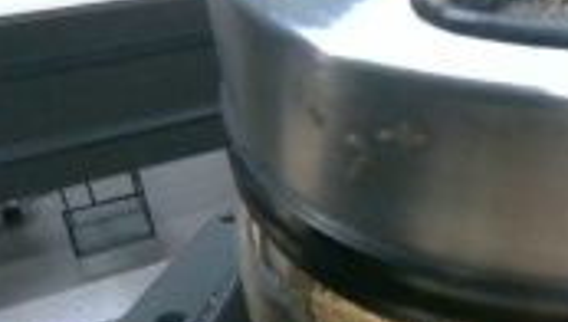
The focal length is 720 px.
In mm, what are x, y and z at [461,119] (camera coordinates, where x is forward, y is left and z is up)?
(48, -12, 3)

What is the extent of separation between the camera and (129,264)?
2.10 m

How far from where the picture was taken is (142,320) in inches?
3.17

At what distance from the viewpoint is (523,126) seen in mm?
46

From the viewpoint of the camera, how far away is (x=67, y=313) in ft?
6.28

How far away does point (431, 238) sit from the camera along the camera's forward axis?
0.05m

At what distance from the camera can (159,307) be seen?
0.272 ft

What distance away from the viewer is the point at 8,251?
2.27 metres

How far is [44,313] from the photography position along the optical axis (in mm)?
1928

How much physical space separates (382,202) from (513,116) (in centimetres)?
1.3

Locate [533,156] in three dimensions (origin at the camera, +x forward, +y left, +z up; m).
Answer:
(0.047, -0.017, 0.000)

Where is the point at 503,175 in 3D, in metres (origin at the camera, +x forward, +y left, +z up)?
(0.049, -0.016, -0.001)

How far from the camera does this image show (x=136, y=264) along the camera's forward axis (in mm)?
2099
